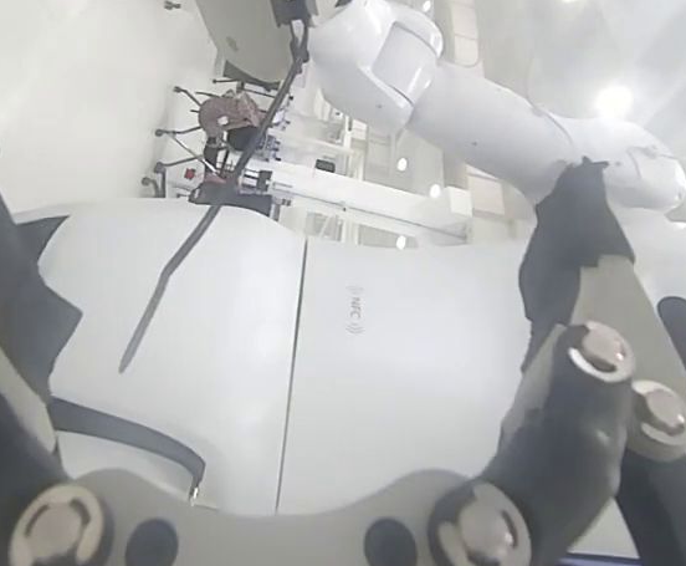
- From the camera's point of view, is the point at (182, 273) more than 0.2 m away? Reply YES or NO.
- YES
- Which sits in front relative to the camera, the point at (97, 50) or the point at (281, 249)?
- the point at (281, 249)
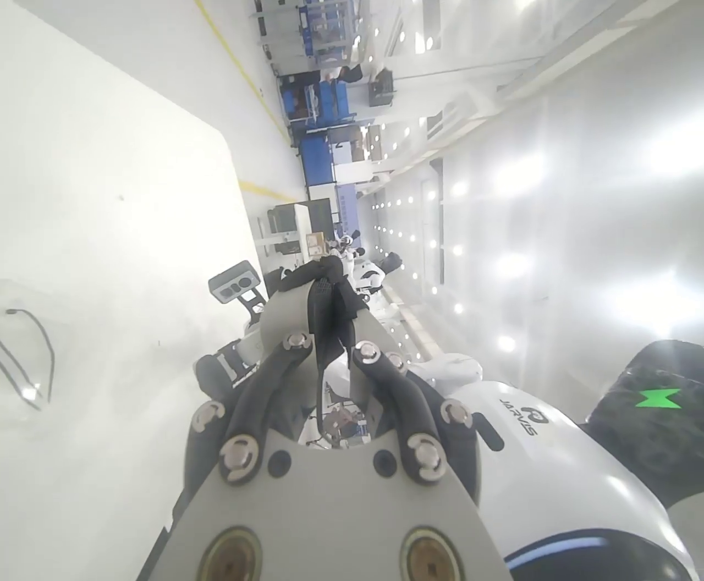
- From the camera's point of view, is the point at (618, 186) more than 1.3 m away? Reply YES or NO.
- YES
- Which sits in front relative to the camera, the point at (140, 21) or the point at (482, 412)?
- the point at (482, 412)
